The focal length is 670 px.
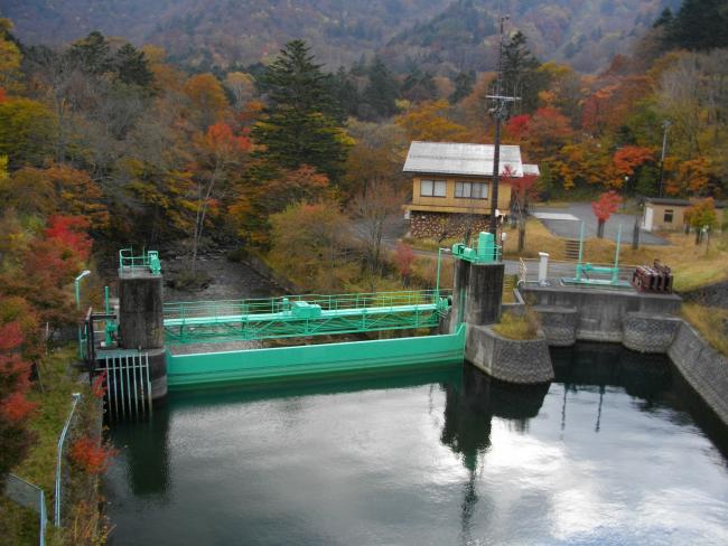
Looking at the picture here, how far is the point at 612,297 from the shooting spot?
25.6 m

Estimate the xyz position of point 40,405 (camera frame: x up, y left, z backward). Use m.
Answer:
(-2.83, 6.89, -14.29)

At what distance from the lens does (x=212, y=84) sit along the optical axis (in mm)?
53812

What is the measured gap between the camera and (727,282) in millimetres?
25047

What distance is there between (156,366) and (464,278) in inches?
426

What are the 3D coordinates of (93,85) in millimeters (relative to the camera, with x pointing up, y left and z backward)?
(11649, 16796, -41594)

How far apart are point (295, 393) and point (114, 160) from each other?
18432mm

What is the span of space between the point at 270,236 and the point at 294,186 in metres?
2.94

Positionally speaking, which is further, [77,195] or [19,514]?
[77,195]

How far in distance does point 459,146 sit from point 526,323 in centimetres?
1601

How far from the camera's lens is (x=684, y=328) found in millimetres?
24266

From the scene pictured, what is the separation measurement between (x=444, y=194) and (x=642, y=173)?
15900 mm

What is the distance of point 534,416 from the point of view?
20.0 metres

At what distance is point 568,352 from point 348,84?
46036 millimetres

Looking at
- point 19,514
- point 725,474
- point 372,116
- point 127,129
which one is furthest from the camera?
point 372,116

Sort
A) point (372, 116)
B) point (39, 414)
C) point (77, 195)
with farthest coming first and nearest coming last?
point (372, 116) → point (77, 195) → point (39, 414)

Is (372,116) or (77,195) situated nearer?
(77,195)

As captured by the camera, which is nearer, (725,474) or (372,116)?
(725,474)

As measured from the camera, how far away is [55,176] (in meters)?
27.1

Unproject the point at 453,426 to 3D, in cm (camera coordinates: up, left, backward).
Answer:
(-442, -255, -1922)

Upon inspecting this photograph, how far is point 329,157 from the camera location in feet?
120

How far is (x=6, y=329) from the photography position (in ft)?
37.6

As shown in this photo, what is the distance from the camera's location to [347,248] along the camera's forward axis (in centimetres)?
2928
